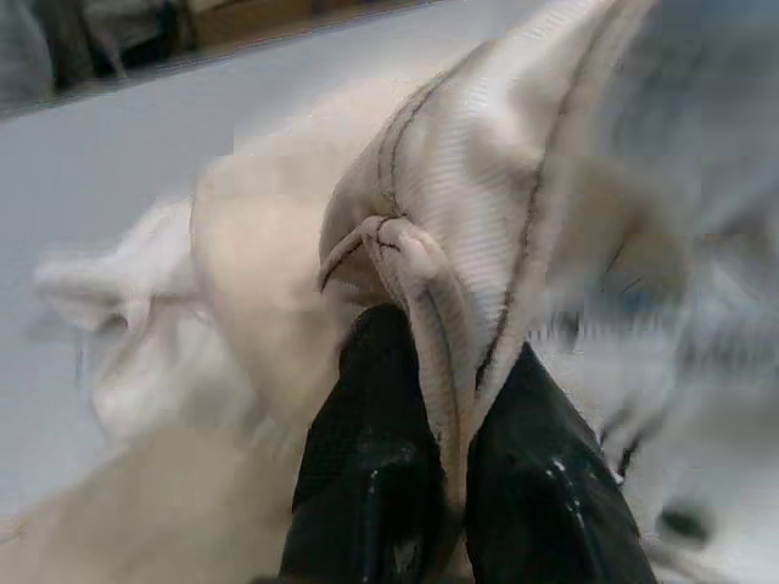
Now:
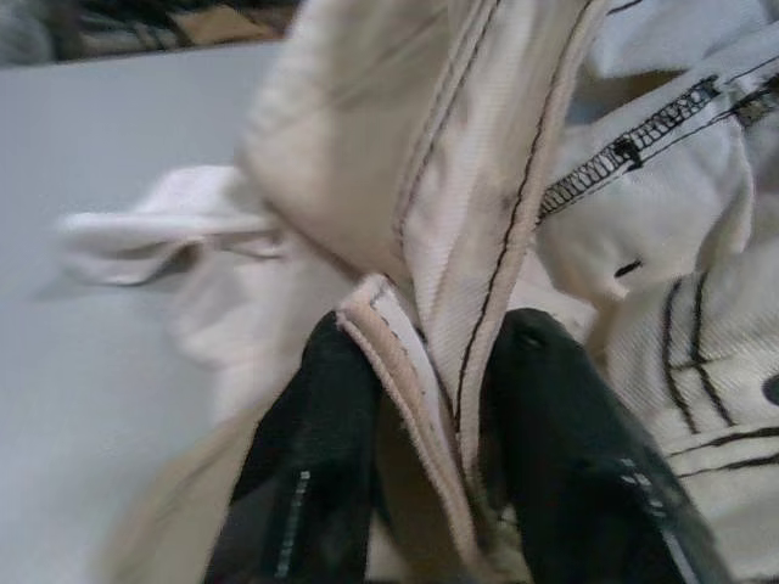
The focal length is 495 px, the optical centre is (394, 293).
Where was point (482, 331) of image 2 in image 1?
moved
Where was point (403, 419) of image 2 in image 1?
on the gripper
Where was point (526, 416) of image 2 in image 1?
on the gripper
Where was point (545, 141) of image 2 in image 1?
moved
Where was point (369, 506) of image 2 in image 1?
on the gripper
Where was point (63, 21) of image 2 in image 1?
out of view
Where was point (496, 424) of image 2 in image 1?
on the gripper
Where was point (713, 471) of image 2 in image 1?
out of view
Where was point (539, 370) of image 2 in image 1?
on the gripper
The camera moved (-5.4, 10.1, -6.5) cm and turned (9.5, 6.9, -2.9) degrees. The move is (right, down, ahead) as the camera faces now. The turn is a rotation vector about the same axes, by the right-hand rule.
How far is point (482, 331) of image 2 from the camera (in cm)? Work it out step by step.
Same point in image 1: it moved, so can't triangulate
Depth ≈ 7.2 cm
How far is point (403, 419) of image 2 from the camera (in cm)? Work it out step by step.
Same point in image 1: it moves with the camera, so can't triangulate
Depth ≈ 7.3 cm
